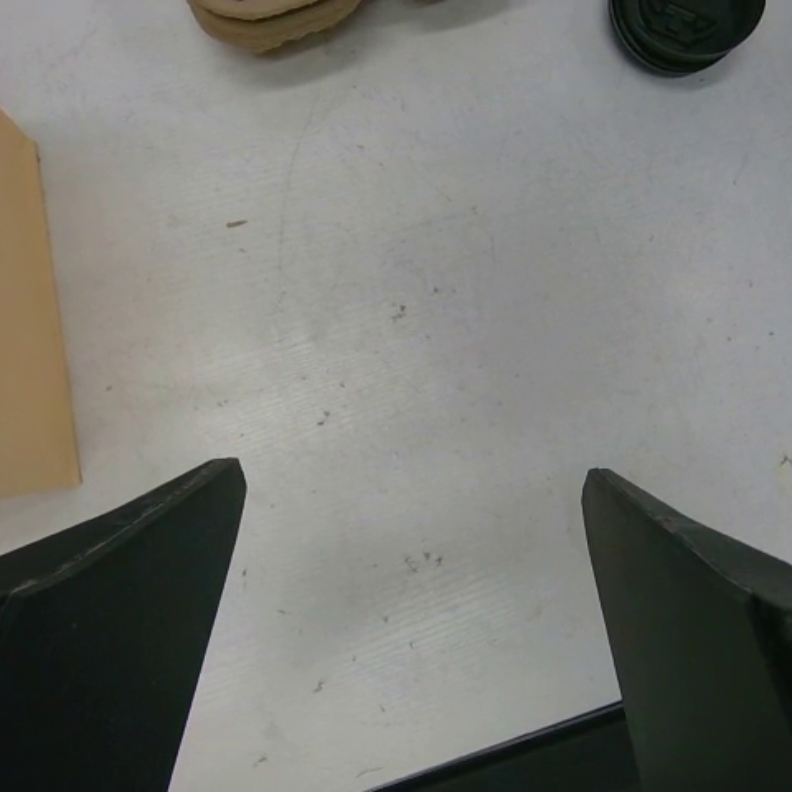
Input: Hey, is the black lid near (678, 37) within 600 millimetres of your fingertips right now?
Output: Yes.
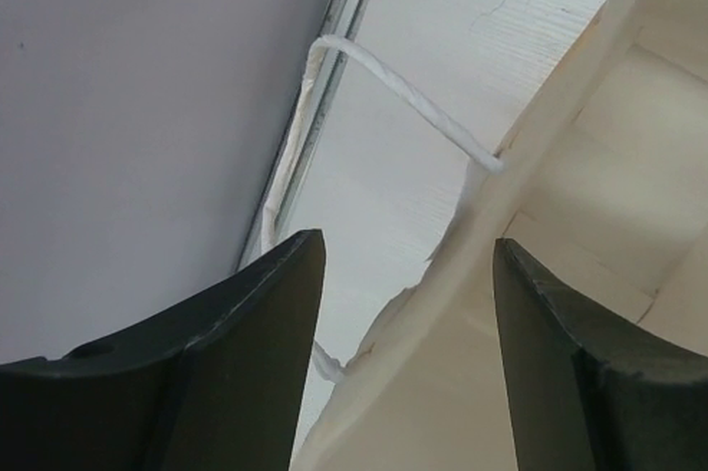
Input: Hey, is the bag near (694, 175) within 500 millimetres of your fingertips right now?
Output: Yes.
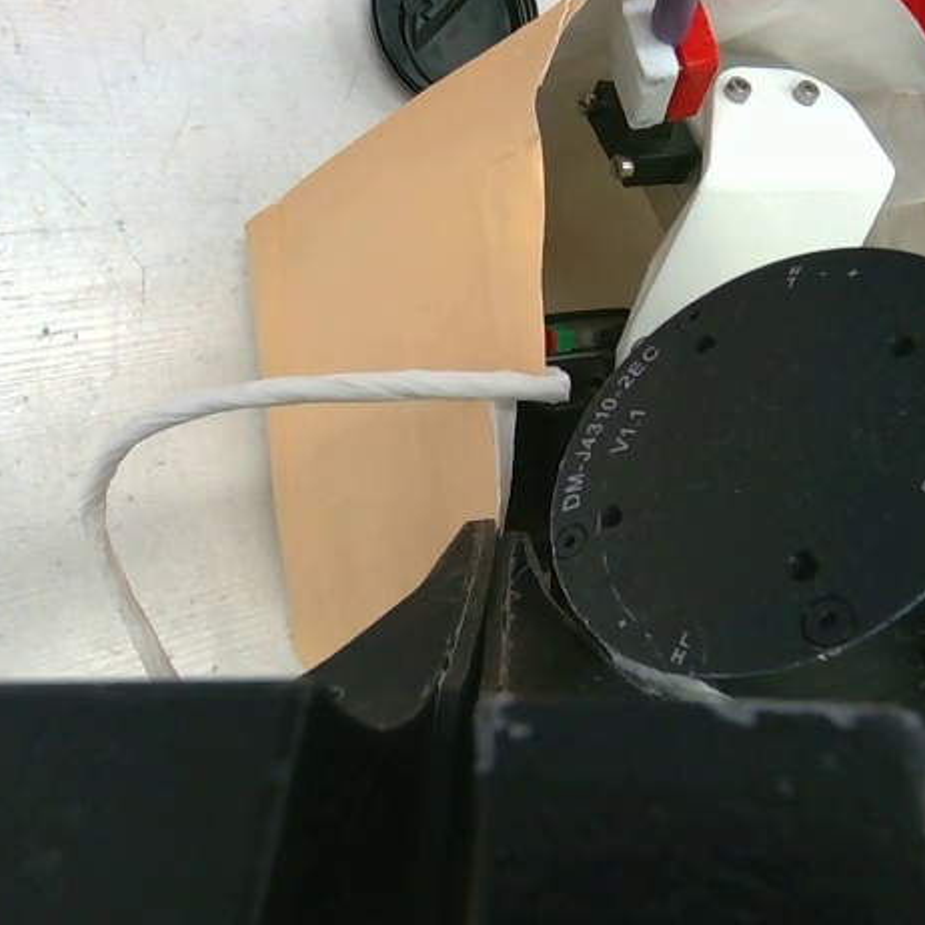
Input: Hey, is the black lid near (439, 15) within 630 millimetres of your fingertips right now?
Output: Yes.
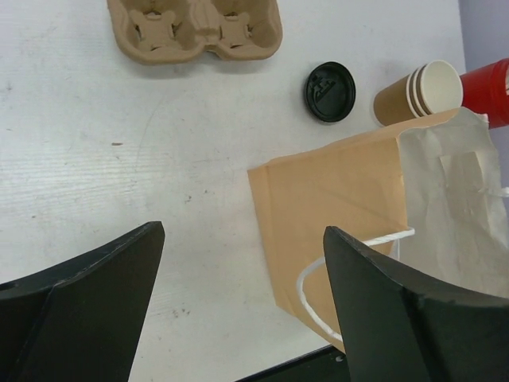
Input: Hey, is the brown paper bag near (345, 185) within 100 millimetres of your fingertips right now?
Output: No.
